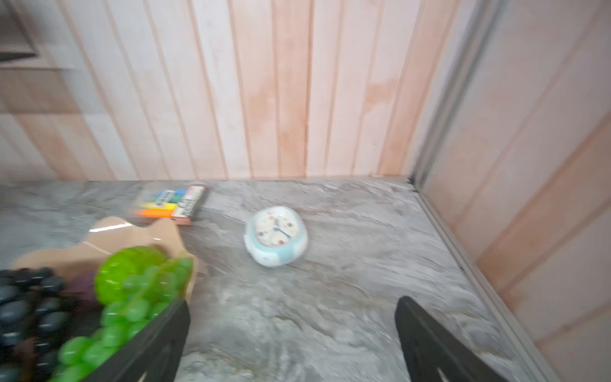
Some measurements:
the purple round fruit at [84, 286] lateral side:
Left
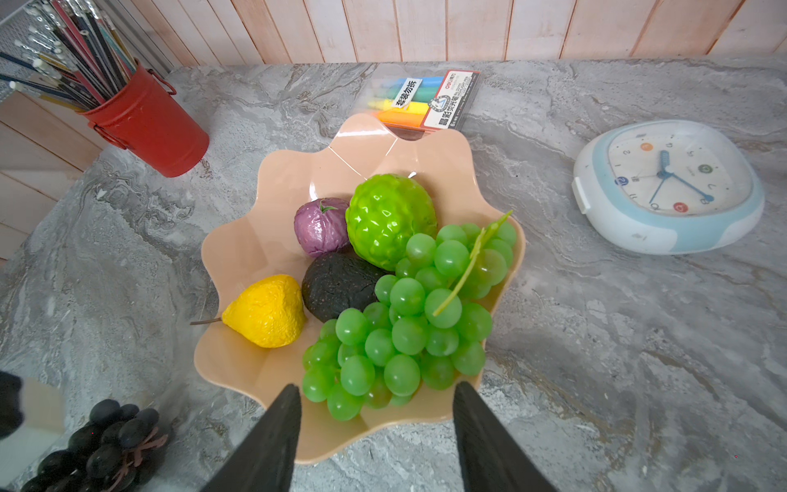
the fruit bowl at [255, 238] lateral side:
Left
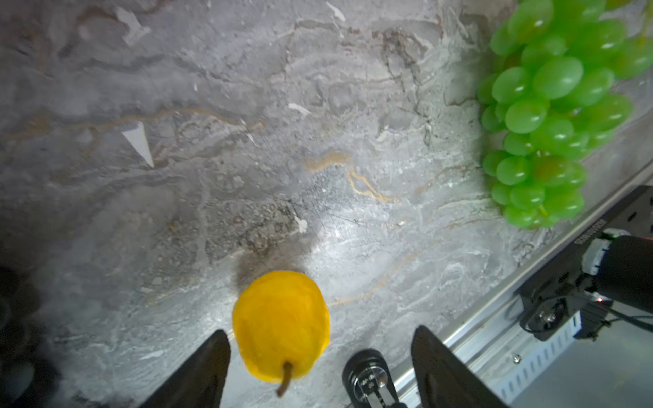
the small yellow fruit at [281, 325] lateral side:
Left
